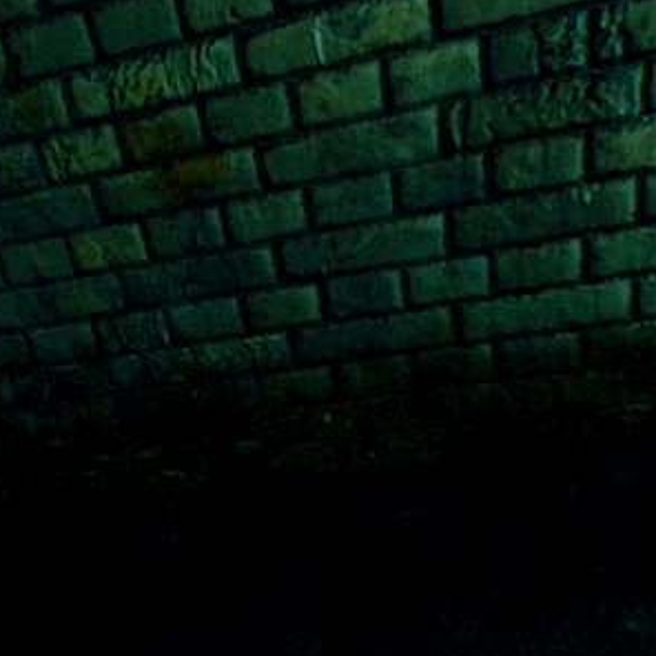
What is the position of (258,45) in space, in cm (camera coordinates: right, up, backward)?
(-13, 47, -123)

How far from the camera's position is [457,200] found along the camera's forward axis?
1.37 meters

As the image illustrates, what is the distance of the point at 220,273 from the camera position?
1396 mm

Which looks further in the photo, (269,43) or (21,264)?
(21,264)

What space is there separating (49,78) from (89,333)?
1.64 feet

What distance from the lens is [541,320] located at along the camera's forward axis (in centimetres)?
147

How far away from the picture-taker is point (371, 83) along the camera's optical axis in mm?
1273

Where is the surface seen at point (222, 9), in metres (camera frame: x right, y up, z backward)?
(-0.19, 0.52, -1.21)

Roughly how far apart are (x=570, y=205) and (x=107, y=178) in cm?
83

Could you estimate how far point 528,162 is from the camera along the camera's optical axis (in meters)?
1.35

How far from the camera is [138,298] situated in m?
1.41

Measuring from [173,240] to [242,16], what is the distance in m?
0.40

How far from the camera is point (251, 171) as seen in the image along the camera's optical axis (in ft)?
4.33

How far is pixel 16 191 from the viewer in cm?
130

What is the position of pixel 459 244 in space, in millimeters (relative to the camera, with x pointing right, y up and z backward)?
(224, 148, -1400)

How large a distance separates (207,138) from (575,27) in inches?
23.9

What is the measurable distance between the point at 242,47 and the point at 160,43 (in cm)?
14

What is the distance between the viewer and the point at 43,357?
145cm

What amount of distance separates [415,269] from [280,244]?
0.85ft
